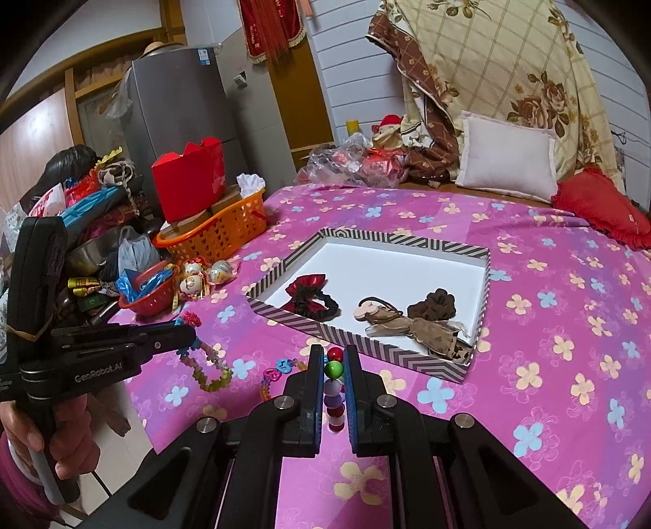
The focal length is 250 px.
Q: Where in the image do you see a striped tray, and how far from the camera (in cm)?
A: x=354, y=338, 27.3 cm
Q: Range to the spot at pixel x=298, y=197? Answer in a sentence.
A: The scene depth at the spot at pixel x=298, y=197 is 82.0 cm.
